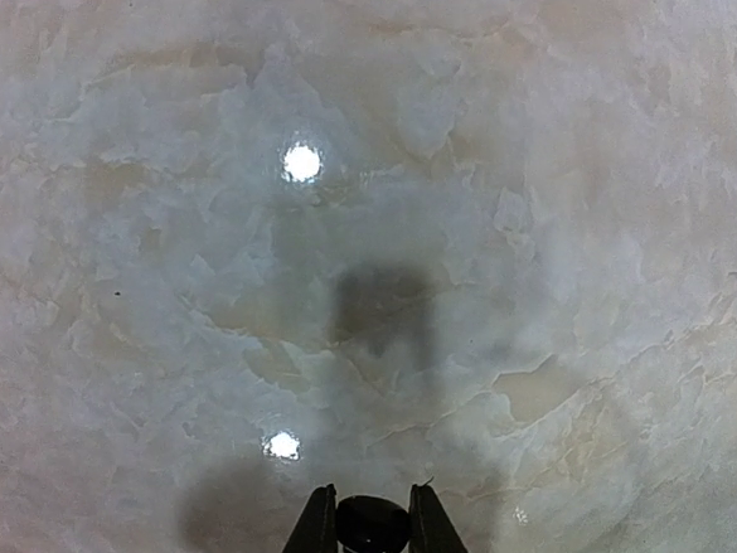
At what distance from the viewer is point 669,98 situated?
168mm

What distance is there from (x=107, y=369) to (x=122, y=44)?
5.62 inches

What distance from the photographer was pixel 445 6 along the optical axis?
0.516 feet

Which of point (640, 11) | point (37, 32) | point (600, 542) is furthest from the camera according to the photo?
point (600, 542)

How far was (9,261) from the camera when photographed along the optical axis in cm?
15.2

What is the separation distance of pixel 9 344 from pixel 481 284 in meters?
0.221

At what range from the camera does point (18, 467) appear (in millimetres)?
161

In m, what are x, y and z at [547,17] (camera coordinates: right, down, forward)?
(0.082, -0.119, 0.160)

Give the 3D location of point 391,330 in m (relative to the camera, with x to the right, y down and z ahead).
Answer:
(0.009, 0.021, 0.168)

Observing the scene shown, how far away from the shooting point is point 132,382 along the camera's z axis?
0.162 metres

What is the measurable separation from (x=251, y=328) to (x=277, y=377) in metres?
0.022

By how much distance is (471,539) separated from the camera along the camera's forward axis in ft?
0.592

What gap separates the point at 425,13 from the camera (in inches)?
6.18

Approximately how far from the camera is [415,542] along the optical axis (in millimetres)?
80

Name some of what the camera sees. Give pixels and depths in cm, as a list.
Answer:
- held earbud (373,528): 8.5 cm

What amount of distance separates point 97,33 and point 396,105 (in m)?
0.141

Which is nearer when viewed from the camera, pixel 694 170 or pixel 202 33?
pixel 202 33

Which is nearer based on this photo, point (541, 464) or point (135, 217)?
point (135, 217)
